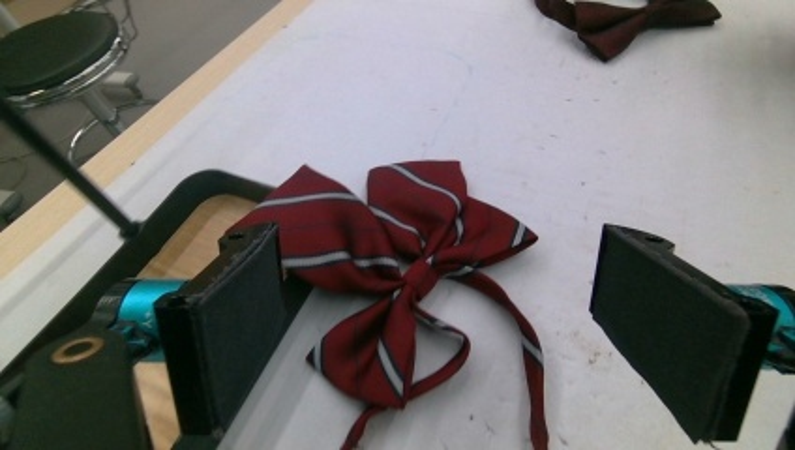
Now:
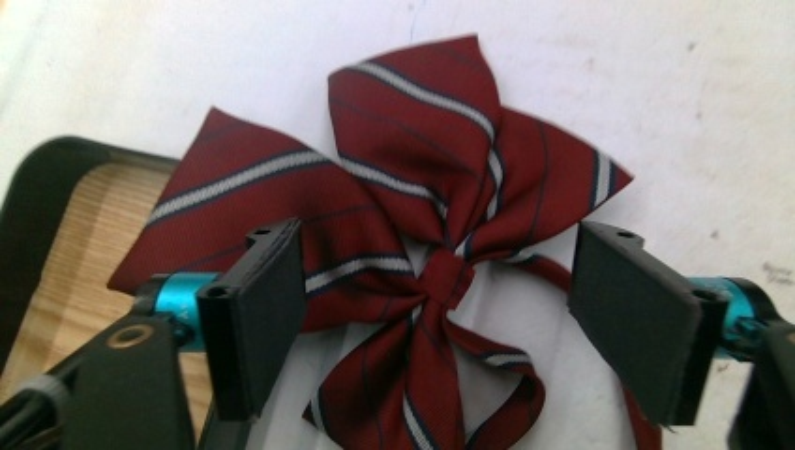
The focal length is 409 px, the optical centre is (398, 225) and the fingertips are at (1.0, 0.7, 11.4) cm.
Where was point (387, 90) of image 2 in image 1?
[403, 178]
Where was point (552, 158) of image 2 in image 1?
[492, 222]
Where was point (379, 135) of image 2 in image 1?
[393, 197]
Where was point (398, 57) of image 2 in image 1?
[413, 164]
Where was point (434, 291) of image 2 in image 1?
[409, 279]
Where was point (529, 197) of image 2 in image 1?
[475, 240]
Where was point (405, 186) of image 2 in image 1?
[403, 225]
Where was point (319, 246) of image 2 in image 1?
[345, 240]
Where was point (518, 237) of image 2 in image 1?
[464, 258]
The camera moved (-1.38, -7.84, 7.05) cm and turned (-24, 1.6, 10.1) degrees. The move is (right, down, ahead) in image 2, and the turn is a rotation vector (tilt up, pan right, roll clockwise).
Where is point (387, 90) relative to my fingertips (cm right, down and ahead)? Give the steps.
Same point in image 1: (403, 178)
Lens distortion: small
Corrected for the turn = (403, 178) rotated by (24, -1.6, -10.1) degrees = (365, -15)
Shift in y = -15 − 90 = -105 px
Pixels from centre = -15 − 225 = -240 px
Depth = (focal length × move down − pixels from centre × move ahead) ÷ shift = (409 × (-7.84) − (-240) × 7.05) ÷ (-105) = (-3206.56 − (-1692)) ÷ (-105) = -1514.56 ÷ (-105) = 14.4 cm
Right of the camera = (x − centre x) × depth ÷ focal length = (387 − 398) × 14.4 ÷ 409 = -0.4 cm
Down from the camera = (y − centre y) × depth ÷ focal length = (90 − 225) × 14.4 ÷ 409 = -4.8 cm
From the fingertips = (right, down, depth) − fingertips = (-0.4, -4.8, 14.4) − (1.0, 0.7, 11.4) = (-1.4, -5.5, 3.0) cm
Between the fingers? no
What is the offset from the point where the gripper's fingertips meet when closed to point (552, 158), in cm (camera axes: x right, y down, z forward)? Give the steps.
Same point in image 1: (492, 222)
Lens distortion: small
Corrected for the turn = (492, 222) rotated by (24, -1.6, -10.1) degrees = (471, 23)
Shift in y = 23 − 158 = -135 px
Pixels from centre = 23 − 225 = -202 px
Depth = (focal length × move down − pixels from centre × move ahead) ÷ shift = (409 × (-7.84) − (-202) × 7.05) ÷ (-135) = (-3206.56 − (-1424.1)) ÷ (-135) = -1782.46 ÷ (-135) = 13.2 cm
Right of the camera = (x − centre x) × depth ÷ focal length = (552 − 398) × 13.2 ÷ 409 = 5.0 cm
Down from the camera = (y − centre y) × depth ÷ focal length = (158 − 225) × 13.2 ÷ 409 = -2.2 cm
From the fingertips = (right, down, depth) − fingertips = (5.0, -2.2, 13.2) − (1.0, 0.7, 11.4) = (4.0, -2.9, 1.8) cm
Between the fingers? no
